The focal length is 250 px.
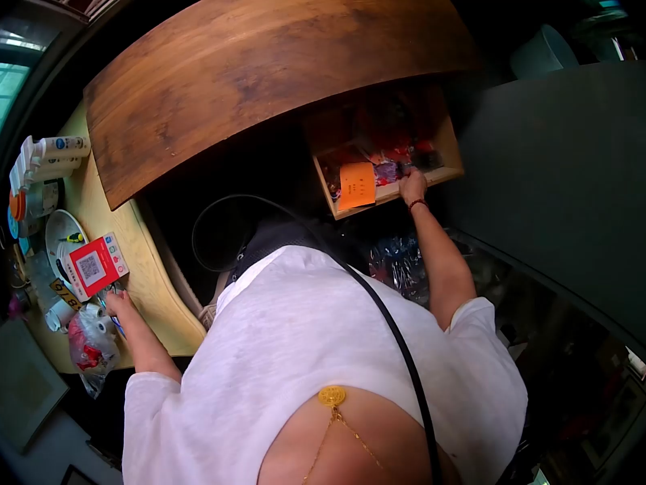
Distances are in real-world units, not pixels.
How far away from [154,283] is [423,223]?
0.675 m

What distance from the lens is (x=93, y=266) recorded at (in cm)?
43.3

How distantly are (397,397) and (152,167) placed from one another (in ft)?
1.693

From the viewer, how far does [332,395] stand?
0.166 meters

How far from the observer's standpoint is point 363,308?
0.210 m

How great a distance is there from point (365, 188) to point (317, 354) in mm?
553

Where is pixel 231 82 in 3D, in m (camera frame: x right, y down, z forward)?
(-0.158, -0.280, 0.348)

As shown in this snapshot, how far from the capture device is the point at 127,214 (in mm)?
490

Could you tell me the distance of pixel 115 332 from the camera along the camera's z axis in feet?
1.972

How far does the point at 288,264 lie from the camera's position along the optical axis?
0.981 ft

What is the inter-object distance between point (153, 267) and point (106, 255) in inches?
5.95

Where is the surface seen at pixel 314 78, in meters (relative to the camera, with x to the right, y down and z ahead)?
(-0.012, -0.279, 0.359)

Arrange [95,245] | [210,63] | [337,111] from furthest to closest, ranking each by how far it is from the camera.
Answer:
[337,111]
[95,245]
[210,63]

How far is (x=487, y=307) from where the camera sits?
254mm

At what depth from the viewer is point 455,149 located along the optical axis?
595mm

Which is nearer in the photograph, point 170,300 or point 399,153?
point 170,300

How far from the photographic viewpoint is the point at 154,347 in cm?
32.8

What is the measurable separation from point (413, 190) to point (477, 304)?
0.324 meters

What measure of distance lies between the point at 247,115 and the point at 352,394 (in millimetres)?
420

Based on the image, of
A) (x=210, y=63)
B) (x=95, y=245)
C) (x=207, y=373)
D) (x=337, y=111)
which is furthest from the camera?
(x=337, y=111)

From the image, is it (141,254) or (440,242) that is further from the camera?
(141,254)

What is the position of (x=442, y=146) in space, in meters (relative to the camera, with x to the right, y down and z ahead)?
(0.374, -0.299, 0.671)
